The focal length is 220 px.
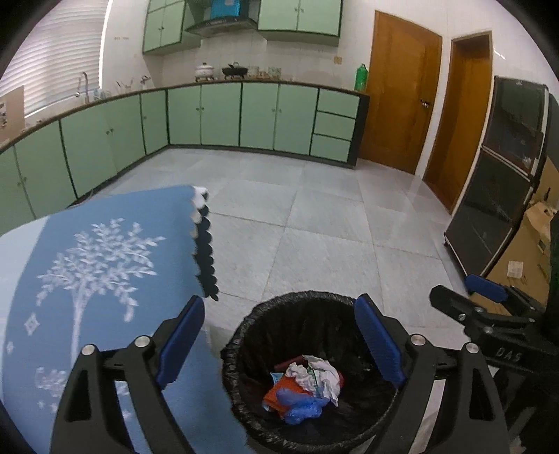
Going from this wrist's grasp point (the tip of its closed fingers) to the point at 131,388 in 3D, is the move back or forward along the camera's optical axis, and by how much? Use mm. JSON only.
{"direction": "back", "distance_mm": 88}

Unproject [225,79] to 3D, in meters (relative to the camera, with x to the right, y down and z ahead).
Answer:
(-0.581, -1.675, 1.757)

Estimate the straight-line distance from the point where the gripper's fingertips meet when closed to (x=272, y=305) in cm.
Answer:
30.0

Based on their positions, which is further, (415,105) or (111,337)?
(415,105)

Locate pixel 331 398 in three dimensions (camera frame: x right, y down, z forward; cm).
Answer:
(12.7, 39.6, 40.6)

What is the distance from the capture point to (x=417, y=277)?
0.898m

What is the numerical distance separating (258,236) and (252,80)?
155.0 centimetres

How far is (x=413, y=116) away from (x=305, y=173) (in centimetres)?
162.0

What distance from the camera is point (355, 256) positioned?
98.9 cm

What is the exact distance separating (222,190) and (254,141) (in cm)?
87.8

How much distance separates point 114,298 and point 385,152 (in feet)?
8.901

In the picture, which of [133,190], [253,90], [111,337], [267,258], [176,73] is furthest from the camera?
[176,73]

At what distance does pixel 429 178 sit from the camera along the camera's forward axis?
2.052 metres

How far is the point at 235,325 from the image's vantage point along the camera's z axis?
67.1 centimetres

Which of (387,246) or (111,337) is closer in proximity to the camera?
(111,337)

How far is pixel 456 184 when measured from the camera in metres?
1.585

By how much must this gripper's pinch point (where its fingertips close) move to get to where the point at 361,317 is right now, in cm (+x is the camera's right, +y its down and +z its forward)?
(4.2, 0.6, -3.1)

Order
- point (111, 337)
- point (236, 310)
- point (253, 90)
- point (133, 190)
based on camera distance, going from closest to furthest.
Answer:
point (111, 337) < point (236, 310) < point (133, 190) < point (253, 90)

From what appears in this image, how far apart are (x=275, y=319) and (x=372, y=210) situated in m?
1.184

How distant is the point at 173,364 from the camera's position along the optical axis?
0.067 metres

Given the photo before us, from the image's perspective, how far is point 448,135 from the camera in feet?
5.470

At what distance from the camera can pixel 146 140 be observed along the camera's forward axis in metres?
1.722

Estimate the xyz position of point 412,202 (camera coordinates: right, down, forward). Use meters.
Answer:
(1.138, -0.302, 1.566)

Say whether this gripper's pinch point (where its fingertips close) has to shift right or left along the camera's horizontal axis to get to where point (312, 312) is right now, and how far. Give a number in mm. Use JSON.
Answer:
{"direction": "right", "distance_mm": 73}

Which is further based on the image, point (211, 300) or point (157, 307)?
point (211, 300)

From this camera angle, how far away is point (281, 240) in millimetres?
1033

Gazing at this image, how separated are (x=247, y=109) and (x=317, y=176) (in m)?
0.950
